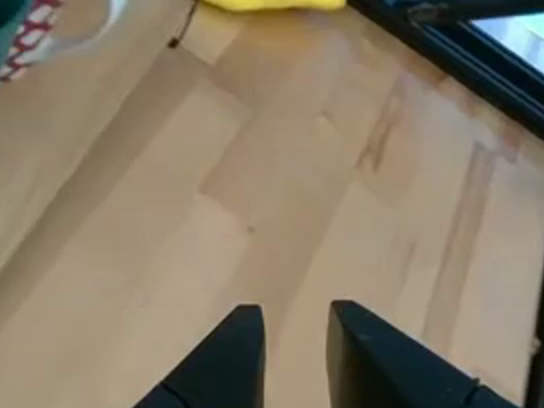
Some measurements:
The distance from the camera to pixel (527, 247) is 59.3 cm.
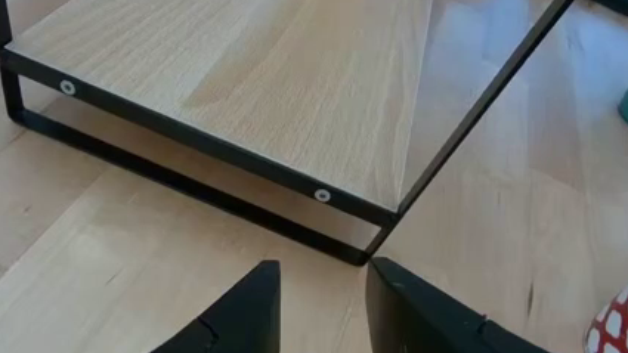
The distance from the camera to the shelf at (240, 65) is 26.0 cm.
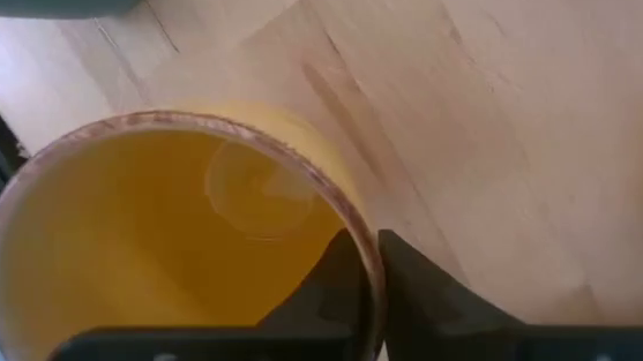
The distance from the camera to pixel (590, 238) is 15.7 cm.
